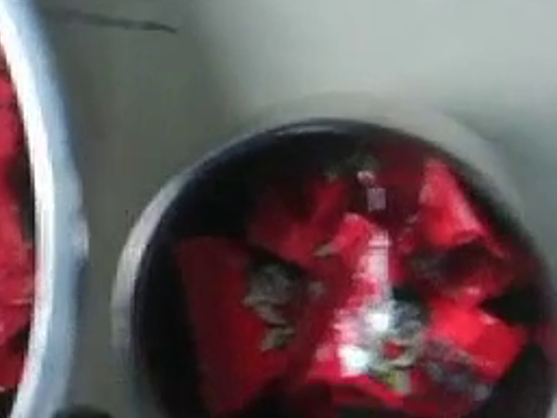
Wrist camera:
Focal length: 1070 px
From the camera, how far is the surface at 161,33?
0.231 meters
What is the depth value of the small steel cup at pixel 157,234?
0.158 meters
dist the small steel cup at pixel 157,234 to the steel bowl at pixel 42,189?
0.052 meters
I need to know which is nearer the camera, the surface at 443,343 or the steel bowl at pixel 42,189.
the surface at 443,343
Can you tell how far the surface at 367,61 is from the camera?
0.225 meters
What's the distance from my viewpoint to the surface at 404,29?
0.223 meters
What's the distance from my viewpoint to the surface at 111,209?
0.237 meters
